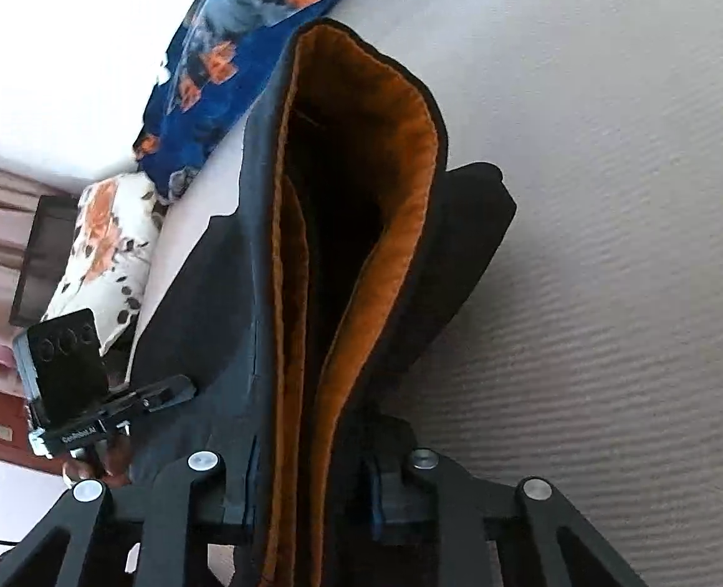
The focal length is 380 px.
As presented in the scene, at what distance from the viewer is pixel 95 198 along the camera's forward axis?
33.33 inches

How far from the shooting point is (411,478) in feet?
0.252

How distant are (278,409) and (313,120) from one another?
7.7 centimetres

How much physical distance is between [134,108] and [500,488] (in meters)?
0.936

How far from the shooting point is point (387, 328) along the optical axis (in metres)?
0.083

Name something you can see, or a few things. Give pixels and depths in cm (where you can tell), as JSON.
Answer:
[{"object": "bed", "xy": [652, 240]}, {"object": "pants", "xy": [212, 328]}, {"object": "floral pillow", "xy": [105, 247], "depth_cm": 78.2}]

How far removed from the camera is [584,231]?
0.363 ft

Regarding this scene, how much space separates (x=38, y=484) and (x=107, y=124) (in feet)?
4.036

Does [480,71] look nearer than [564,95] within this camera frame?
No

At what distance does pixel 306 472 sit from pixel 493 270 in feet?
0.316

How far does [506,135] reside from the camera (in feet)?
0.472

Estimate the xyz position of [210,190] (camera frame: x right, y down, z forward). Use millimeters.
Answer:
(-215, -151, 510)

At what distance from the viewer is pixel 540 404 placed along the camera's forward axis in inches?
4.25

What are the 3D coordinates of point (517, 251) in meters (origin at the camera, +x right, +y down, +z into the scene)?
(0.057, -0.015, 0.130)

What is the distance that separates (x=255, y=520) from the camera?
0.209 ft

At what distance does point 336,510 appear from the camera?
0.074 meters

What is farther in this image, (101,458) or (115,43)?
(115,43)

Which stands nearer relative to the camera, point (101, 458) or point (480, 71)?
point (480, 71)
